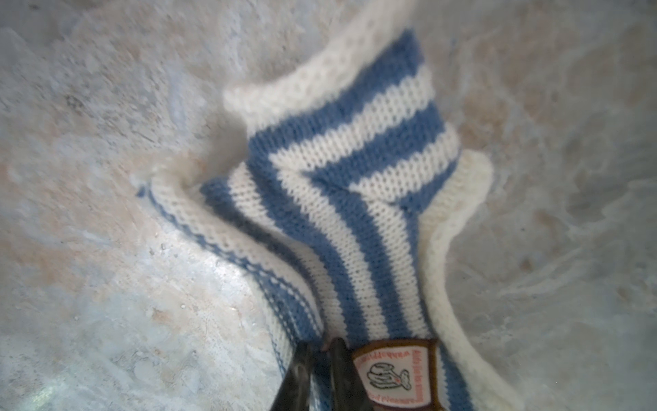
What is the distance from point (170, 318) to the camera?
10.3 cm

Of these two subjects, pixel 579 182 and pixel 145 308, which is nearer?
pixel 579 182

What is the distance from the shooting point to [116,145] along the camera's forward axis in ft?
0.284

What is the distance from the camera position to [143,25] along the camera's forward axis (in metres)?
0.077

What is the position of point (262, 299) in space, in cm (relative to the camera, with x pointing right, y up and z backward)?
(-2.2, -3.0, -9.3)

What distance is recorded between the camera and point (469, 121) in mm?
78

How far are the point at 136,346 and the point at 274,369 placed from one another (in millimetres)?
66

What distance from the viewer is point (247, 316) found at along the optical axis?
101 mm

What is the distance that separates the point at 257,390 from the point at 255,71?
0.128 metres

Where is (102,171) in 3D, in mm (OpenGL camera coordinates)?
(-83, 18, -89)

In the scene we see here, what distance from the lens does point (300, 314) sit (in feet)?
0.274

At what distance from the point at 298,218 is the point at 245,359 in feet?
0.241

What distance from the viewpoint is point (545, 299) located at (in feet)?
0.300

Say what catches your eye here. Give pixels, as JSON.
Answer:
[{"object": "blue-and-white striped shirt", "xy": [355, 160]}, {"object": "badge", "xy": [391, 377]}]

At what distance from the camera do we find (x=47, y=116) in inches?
3.36

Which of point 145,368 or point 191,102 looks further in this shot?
point 145,368

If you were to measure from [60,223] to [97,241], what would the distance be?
0.053 feet
